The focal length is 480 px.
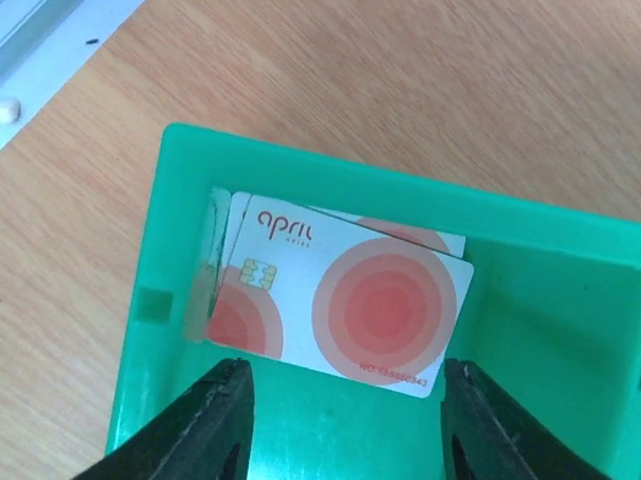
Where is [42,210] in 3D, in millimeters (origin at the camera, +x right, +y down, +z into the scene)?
(-93, -10, 164)

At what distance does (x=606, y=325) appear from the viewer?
116mm

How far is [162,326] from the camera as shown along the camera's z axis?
96 millimetres

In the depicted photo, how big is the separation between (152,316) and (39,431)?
0.114 m

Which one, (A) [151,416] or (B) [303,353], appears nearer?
(A) [151,416]

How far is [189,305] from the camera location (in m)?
0.102

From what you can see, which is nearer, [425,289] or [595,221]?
[595,221]

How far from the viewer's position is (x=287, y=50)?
166 millimetres

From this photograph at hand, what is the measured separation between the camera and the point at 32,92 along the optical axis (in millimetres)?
166

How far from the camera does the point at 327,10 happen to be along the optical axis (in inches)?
6.50

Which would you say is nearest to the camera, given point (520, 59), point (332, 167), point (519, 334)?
point (332, 167)

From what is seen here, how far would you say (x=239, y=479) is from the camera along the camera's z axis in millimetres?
96

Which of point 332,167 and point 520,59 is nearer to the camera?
point 332,167

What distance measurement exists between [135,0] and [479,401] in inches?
6.44

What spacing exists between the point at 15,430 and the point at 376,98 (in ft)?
0.563

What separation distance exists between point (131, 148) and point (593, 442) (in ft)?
0.529

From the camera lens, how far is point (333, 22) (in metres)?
0.166

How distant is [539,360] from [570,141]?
92mm

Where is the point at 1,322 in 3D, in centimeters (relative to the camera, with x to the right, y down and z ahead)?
(-10.7, 2.8, 16.7)

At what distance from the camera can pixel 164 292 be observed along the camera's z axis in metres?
0.095

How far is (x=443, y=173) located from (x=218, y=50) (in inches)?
3.60

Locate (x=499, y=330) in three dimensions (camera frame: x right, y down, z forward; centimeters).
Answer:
(6.2, 3.1, 16.5)

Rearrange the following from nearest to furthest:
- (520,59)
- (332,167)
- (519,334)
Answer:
1. (332,167)
2. (519,334)
3. (520,59)
